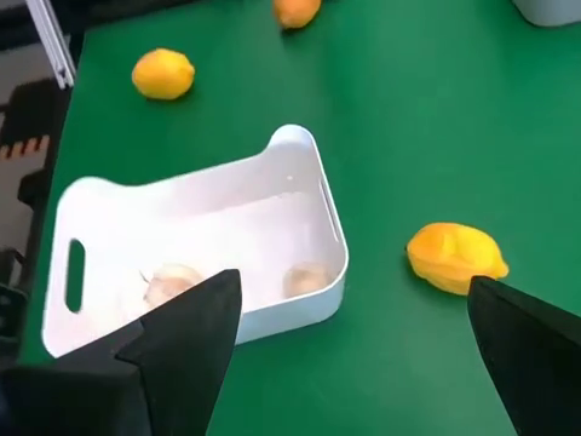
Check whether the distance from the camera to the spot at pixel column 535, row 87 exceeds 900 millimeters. no
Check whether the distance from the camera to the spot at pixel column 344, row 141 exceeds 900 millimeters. no
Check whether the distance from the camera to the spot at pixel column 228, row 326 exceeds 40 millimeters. yes
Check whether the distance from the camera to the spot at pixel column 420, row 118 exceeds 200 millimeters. yes
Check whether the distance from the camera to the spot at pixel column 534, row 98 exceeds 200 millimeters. yes
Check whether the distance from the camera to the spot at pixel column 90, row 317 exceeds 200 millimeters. yes
